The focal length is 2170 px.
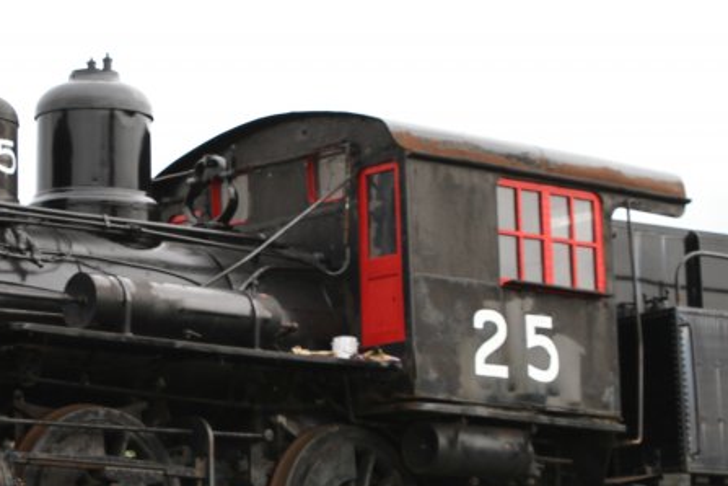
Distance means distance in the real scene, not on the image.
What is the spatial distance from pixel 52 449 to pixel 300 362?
71.6 inches

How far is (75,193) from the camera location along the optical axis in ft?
50.7

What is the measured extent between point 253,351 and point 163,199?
3.54 metres

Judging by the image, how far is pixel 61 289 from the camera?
538 inches

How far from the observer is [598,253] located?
15.9 meters

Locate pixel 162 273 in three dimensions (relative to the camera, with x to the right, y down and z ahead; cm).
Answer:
(-134, 20, 1438)

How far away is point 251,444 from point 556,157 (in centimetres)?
327

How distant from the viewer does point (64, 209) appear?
1535 centimetres

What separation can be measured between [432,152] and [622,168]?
2095 millimetres

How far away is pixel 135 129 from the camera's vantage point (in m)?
15.9

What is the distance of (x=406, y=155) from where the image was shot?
14.8 meters

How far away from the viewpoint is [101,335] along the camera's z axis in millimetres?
12825

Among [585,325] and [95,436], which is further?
[585,325]

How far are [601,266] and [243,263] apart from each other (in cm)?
282

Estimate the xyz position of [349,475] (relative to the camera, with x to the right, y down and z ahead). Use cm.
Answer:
(-10, 155, 1445)

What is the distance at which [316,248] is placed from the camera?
15.5m

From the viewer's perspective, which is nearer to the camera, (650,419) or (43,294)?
(43,294)

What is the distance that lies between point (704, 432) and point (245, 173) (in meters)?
3.93

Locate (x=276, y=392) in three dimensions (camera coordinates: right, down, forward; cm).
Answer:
(-59, 101, 1461)

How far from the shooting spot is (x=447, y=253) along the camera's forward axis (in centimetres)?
1488
